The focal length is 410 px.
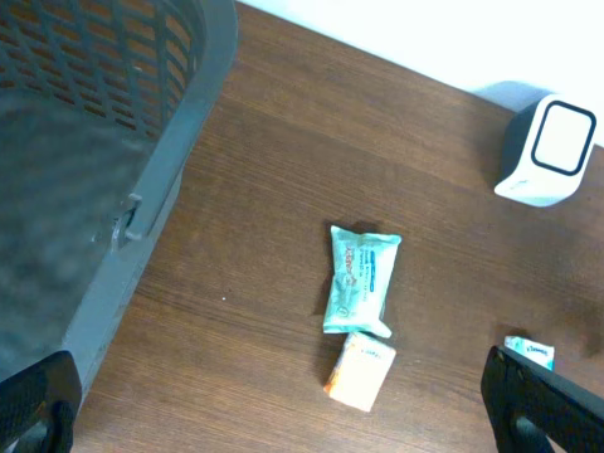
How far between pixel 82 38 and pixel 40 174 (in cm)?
18.6

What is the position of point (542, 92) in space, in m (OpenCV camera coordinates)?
(0.331, -0.185, 0.574)

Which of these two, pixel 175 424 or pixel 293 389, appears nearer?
pixel 175 424

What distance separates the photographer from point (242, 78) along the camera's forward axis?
53.8cm

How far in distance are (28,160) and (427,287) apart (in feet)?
1.646

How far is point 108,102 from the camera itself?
1.408ft

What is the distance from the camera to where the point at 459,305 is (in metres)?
0.534

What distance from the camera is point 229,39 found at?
0.756 ft

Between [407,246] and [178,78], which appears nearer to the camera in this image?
[178,78]

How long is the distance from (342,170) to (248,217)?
14.0cm

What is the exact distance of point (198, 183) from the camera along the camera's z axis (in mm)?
494

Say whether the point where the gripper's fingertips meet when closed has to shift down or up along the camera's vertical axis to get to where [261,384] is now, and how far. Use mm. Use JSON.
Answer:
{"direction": "down", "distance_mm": 145}

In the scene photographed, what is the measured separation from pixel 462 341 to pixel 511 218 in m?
0.190

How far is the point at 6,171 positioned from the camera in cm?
43.9

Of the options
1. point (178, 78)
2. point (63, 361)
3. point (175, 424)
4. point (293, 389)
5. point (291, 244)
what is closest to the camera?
point (63, 361)

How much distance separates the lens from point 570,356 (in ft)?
1.816

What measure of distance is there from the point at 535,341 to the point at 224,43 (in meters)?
0.537

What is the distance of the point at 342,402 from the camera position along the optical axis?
45.0 cm

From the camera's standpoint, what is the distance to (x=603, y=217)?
617 millimetres

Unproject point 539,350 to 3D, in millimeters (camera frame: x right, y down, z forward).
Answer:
(292, 153, 513)

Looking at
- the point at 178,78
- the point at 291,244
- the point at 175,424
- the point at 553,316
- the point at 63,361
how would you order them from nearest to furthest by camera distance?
the point at 63,361 < the point at 178,78 < the point at 175,424 < the point at 291,244 < the point at 553,316

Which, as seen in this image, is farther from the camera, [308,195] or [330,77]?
[330,77]

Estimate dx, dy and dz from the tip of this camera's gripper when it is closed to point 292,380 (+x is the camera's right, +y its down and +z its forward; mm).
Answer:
(-6, 143, 373)

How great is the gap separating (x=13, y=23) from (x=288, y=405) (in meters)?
0.462

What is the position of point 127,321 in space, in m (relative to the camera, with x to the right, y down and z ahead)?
(-0.193, 0.105, 0.442)

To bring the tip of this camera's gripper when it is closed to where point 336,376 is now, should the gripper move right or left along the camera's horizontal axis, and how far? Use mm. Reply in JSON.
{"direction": "right", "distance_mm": 43}

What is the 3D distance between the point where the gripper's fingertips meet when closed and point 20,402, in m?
0.052
